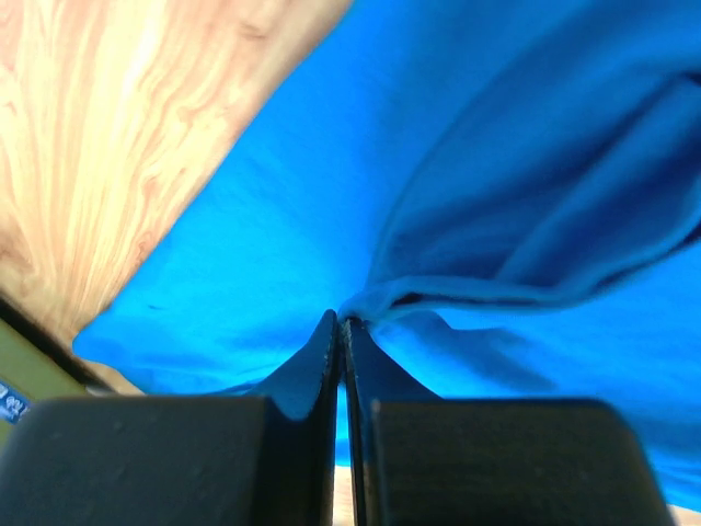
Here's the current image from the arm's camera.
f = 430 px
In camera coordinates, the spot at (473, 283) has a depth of 153 millimetres.
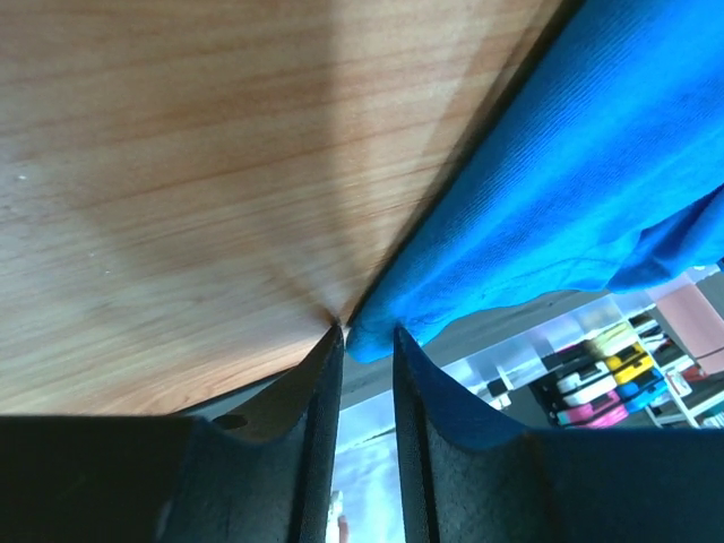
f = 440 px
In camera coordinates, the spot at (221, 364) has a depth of 132 millimetres.
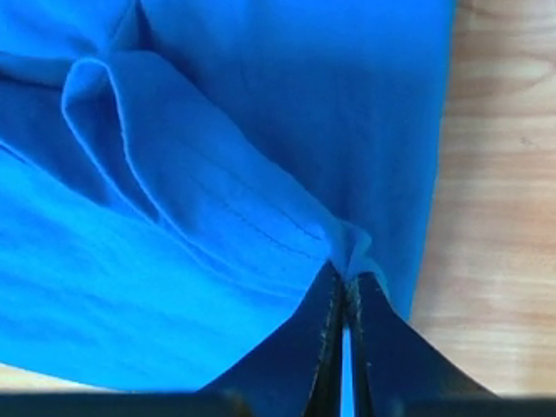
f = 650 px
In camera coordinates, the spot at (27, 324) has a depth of 302 millimetres.
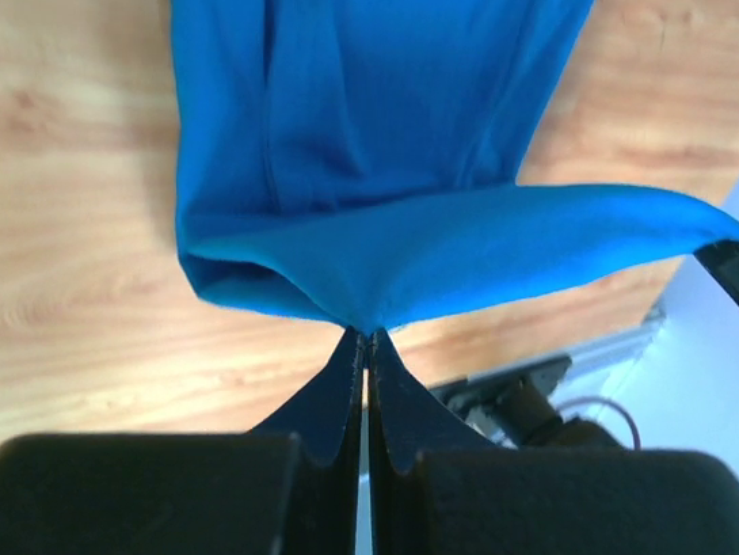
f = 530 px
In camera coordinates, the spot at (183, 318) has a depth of 327 millimetres.
